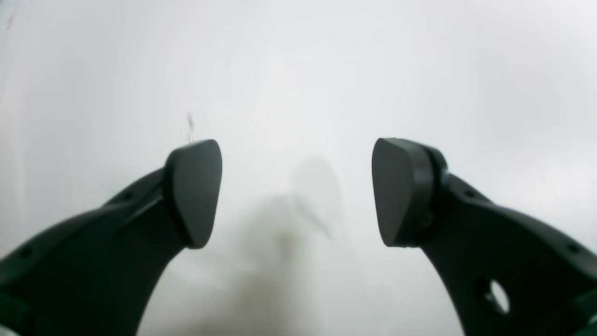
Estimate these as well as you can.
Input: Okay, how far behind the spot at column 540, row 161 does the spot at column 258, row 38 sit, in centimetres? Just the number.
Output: 4.5
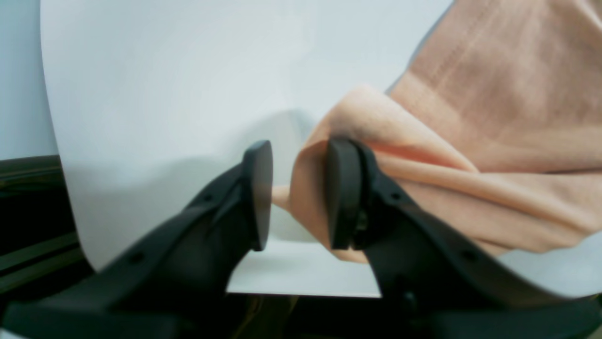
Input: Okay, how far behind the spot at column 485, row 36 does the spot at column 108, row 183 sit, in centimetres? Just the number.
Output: 7.4
